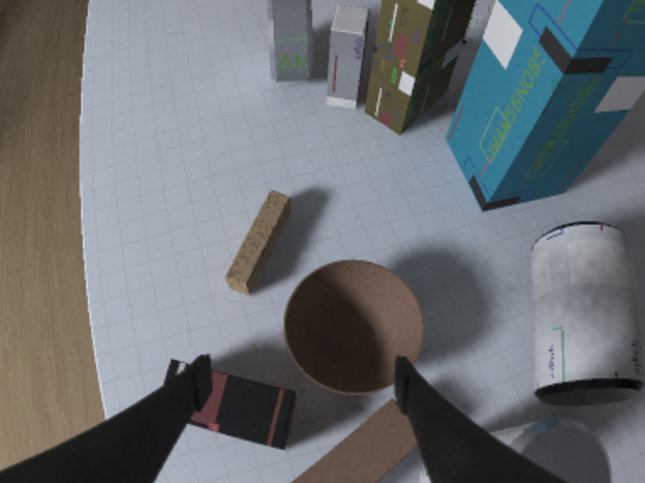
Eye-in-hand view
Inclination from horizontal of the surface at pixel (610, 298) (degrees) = 7
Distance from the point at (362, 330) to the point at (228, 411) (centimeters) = 10.4
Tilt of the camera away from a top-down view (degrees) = 27
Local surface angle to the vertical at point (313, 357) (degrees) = 37
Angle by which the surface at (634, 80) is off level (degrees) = 90
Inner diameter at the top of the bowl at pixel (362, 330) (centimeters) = 8.0
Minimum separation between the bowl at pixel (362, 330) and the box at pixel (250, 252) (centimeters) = 3.6
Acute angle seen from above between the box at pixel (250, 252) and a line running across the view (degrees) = 69
